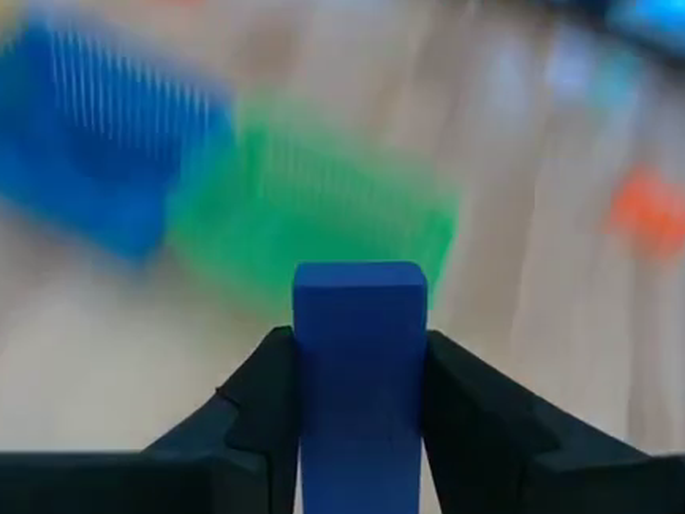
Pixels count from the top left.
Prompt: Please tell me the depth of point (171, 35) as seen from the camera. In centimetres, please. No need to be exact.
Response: Around 42 centimetres

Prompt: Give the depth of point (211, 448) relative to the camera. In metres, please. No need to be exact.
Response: Around 0.06 metres

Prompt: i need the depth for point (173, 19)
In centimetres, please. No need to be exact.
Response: Around 43 centimetres

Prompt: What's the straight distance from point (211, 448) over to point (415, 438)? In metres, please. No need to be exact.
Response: Around 0.05 metres

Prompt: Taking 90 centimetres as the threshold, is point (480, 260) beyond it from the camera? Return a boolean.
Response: False

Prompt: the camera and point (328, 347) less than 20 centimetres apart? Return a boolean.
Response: True

